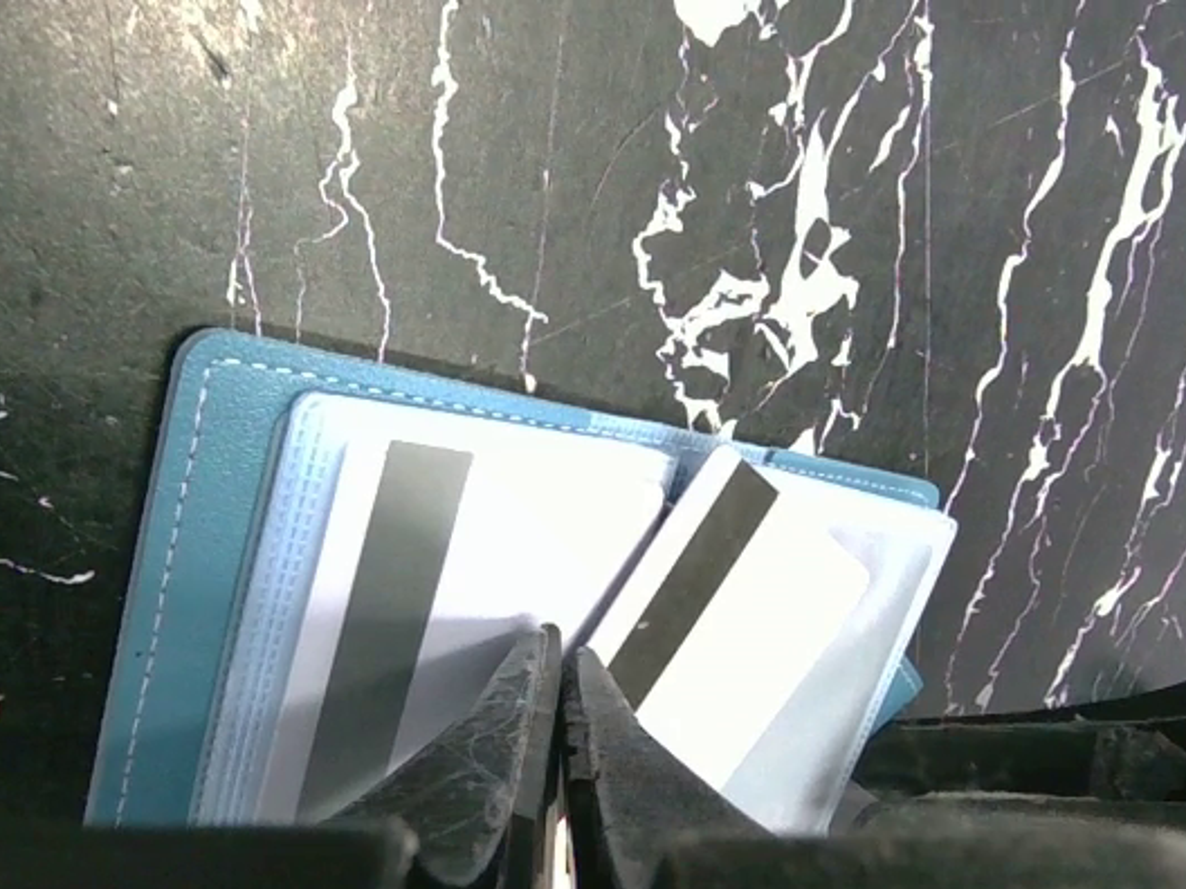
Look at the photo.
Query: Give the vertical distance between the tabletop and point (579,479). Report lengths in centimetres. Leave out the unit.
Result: 0.0
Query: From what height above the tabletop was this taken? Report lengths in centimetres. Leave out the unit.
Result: 11.9
